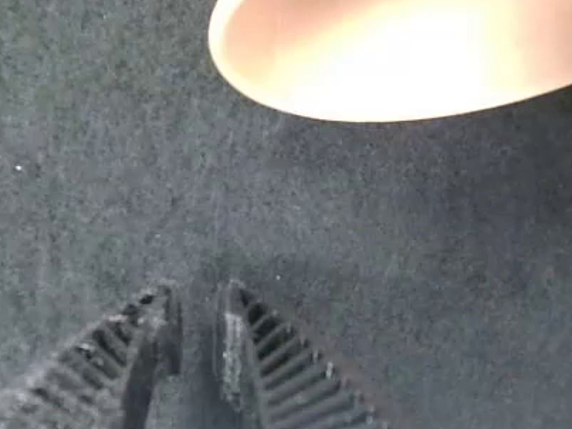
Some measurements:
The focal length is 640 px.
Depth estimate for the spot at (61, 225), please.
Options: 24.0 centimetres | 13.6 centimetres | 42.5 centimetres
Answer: 13.6 centimetres
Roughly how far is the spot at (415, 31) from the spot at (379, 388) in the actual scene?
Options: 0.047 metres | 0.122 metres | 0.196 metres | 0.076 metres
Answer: 0.076 metres
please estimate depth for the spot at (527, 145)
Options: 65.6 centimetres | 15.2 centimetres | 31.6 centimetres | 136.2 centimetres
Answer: 15.2 centimetres
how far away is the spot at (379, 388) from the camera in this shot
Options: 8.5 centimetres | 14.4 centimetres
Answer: 14.4 centimetres
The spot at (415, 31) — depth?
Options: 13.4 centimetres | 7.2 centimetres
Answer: 13.4 centimetres
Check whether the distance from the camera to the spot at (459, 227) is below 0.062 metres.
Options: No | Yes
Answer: No
